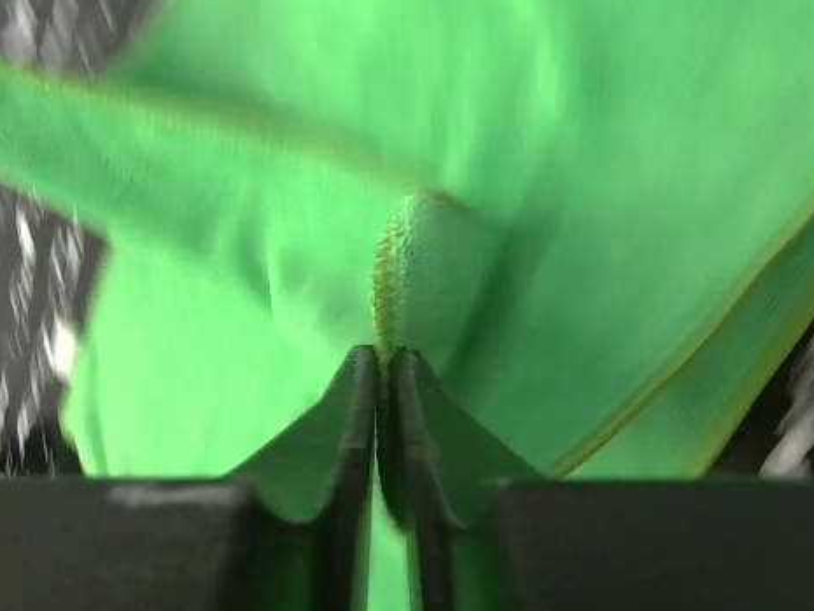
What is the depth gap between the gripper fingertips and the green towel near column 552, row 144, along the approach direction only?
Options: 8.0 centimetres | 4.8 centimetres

8.0 centimetres

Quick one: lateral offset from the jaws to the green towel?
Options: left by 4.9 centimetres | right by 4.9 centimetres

right by 4.9 centimetres

